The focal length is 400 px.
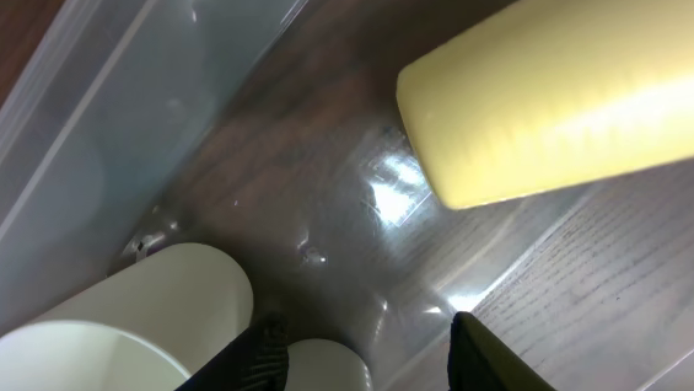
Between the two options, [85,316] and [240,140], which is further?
[240,140]

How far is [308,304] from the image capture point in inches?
8.38

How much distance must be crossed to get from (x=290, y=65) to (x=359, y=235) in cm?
8.8

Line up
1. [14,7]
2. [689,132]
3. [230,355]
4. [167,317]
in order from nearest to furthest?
1. [230,355]
2. [689,132]
3. [167,317]
4. [14,7]

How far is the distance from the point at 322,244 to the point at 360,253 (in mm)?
20

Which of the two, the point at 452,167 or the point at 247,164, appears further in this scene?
the point at 247,164

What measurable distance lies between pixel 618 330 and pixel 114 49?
253 mm

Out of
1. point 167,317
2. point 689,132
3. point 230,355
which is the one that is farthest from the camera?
point 167,317

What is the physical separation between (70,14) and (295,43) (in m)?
0.102

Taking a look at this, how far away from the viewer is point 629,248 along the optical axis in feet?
0.638

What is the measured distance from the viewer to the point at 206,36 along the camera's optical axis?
0.597 ft

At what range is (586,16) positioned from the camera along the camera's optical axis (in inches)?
4.44

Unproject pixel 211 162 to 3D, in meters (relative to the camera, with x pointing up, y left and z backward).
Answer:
(0.016, 0.066, -0.197)

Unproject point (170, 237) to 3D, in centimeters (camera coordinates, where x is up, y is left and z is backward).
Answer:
(-2.2, 9.1, -20.8)

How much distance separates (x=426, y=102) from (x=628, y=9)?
2.45 inches

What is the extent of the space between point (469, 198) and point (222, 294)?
111mm

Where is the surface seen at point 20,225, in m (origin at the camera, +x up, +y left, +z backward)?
(-0.009, 0.097, -0.121)

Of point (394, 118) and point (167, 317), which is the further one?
point (394, 118)

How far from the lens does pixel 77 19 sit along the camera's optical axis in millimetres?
90

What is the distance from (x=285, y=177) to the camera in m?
0.196

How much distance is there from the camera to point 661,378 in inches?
8.32

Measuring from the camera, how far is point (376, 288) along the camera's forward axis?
0.208 m

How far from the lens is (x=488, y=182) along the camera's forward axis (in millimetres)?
134
